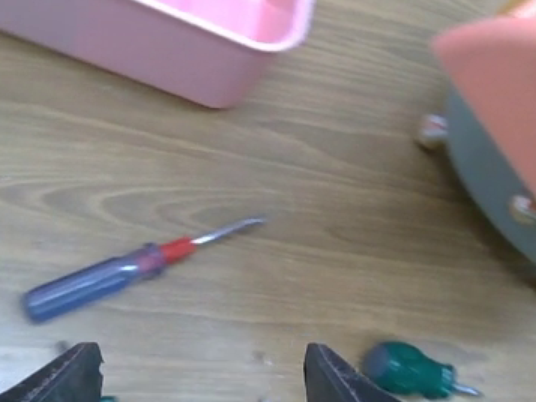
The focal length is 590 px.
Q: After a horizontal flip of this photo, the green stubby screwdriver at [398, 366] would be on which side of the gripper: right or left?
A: left
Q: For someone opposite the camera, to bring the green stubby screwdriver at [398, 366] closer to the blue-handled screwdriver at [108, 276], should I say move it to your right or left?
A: right
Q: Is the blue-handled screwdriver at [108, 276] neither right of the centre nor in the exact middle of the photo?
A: yes
